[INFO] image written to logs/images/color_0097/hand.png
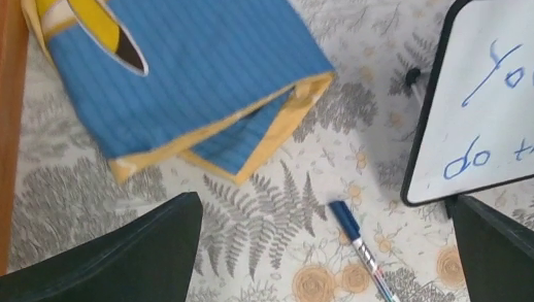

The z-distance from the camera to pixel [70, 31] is 15.7 inches.
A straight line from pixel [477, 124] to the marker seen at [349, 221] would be 5.7 inches long.
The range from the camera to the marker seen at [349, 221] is 16.1 inches.
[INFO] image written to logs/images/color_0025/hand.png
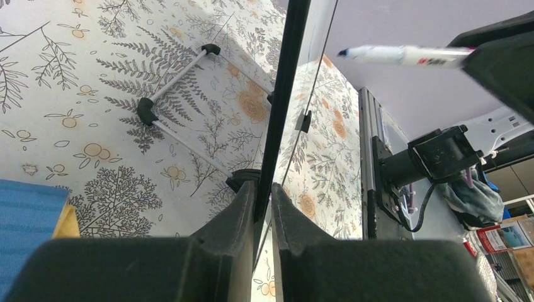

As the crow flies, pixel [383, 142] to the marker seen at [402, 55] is 21.5 inches.
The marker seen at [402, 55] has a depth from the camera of 5.2 inches.
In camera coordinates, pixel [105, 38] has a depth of 9.4 inches.
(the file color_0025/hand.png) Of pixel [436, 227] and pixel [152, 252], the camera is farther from pixel [436, 227].
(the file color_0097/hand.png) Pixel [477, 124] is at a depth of 14.1 inches.
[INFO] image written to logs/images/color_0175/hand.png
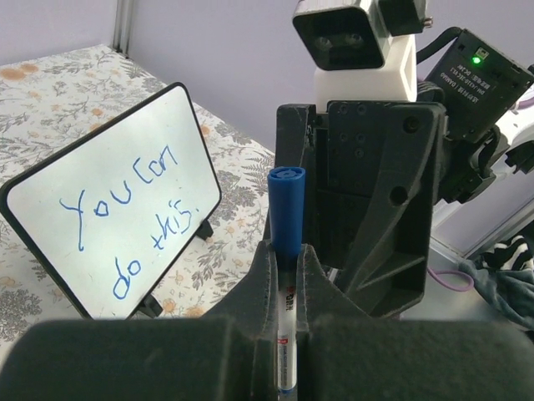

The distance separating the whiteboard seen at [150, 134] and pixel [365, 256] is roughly 15.2 inches.
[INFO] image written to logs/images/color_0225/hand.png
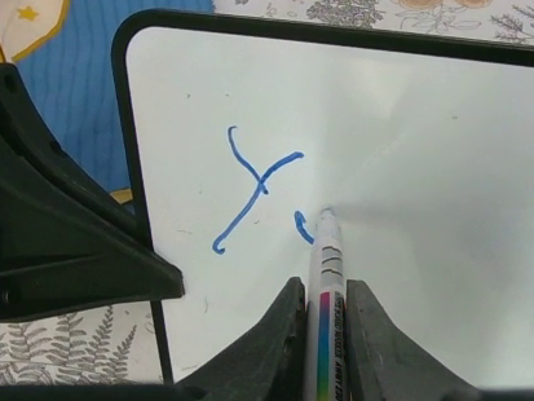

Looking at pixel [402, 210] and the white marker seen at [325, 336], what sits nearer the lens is the white marker seen at [325, 336].
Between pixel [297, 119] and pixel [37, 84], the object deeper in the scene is pixel [37, 84].
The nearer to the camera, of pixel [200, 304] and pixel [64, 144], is pixel [200, 304].
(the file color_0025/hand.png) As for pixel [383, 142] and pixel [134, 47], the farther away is pixel [383, 142].
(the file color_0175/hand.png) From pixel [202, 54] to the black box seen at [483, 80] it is 30.7 inches.
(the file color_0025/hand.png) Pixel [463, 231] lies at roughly 30.1 inches from the camera.
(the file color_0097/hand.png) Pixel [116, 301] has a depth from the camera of 3.8 inches.
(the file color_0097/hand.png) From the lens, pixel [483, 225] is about 4.5 inches away.
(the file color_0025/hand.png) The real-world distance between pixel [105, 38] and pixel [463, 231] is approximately 36.9 inches.
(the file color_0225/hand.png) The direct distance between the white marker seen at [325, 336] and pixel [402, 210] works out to 3.5 inches.
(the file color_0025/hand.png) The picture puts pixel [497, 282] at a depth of 28.3 inches.
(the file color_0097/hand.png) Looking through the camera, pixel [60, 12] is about 15.7 inches away.
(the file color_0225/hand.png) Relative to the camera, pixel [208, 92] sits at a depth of 8.1 inches.
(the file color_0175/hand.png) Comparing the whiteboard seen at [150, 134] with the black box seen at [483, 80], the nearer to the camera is the black box.
